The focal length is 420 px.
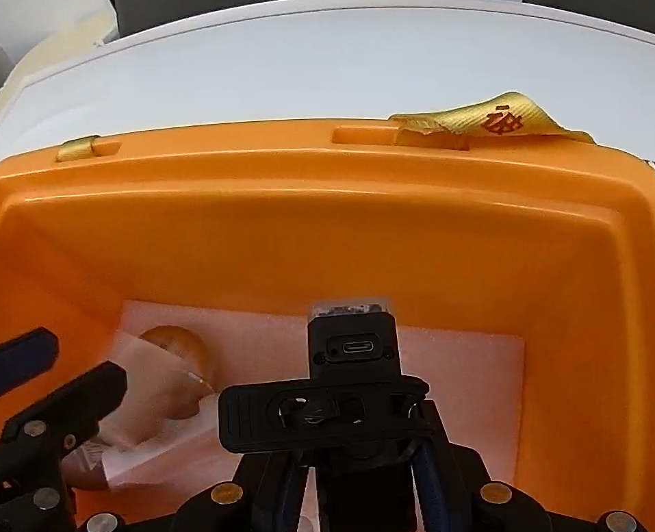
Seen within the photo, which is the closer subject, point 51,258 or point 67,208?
point 67,208

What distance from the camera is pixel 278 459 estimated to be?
89mm

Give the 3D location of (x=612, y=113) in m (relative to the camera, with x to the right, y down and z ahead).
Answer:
(0.244, -0.141, 0.291)

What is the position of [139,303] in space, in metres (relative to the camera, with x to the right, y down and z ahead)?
(-0.127, 0.023, 0.264)

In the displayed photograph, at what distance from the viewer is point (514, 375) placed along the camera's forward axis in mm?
199

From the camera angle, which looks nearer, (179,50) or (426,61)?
(426,61)

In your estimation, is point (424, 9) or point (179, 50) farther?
point (179, 50)

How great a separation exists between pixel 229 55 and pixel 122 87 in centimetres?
13.6

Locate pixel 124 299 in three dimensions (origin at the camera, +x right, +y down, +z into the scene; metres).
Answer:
(-0.139, 0.020, 0.265)

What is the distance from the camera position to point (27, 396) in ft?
0.59

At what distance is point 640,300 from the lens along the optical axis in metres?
0.09

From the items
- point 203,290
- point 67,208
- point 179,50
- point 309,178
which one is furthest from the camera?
point 179,50

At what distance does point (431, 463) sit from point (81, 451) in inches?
7.75

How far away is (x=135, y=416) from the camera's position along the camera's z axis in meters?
0.18

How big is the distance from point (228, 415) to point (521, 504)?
2.53 inches

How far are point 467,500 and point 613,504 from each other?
5.3cm

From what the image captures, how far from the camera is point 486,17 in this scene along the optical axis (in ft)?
1.23

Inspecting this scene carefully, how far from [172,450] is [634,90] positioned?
46.9 cm

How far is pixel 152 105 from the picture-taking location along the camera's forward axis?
0.39m

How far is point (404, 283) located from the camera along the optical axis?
17.3 cm

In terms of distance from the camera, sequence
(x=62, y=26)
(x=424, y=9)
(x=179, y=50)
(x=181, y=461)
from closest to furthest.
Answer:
(x=181, y=461) → (x=424, y=9) → (x=179, y=50) → (x=62, y=26)

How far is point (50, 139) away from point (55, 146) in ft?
1.16

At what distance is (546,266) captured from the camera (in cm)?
13.7
